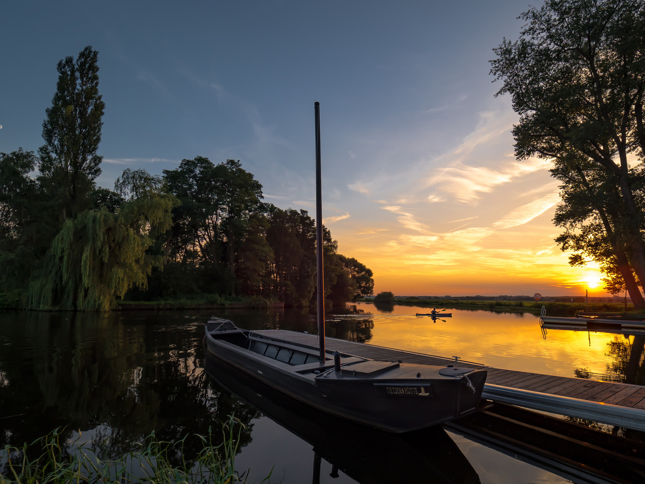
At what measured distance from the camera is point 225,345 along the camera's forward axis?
9.35 m

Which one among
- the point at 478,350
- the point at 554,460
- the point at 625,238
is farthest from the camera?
the point at 625,238

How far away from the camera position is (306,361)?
312 inches

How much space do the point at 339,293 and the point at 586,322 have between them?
44.8 meters

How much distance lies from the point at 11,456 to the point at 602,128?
24.8m

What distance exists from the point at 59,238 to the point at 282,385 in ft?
80.9

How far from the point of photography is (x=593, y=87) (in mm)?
20125

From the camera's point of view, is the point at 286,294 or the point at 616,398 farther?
the point at 286,294

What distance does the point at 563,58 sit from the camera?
67.0ft

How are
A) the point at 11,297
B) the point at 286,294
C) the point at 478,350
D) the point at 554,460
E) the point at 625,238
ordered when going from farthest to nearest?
the point at 286,294 > the point at 11,297 > the point at 625,238 > the point at 478,350 > the point at 554,460

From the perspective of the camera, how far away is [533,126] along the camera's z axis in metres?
20.9

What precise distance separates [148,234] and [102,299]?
25.0ft

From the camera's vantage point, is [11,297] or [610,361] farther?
[11,297]

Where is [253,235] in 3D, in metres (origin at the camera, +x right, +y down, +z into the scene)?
(-9.25, -0.78, 44.47)

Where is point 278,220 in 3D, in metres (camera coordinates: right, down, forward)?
(-7.21, -3.38, 54.92)

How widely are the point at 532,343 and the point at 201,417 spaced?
1431 cm

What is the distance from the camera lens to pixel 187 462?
425cm

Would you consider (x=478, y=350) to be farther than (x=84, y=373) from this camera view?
Yes

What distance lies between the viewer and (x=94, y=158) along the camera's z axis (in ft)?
97.1

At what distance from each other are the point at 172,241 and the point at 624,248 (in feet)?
137

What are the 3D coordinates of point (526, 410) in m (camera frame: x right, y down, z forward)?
(3.87, 3.22, 6.36)

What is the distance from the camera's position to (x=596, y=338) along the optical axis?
16432 mm

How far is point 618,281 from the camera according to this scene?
2618 cm
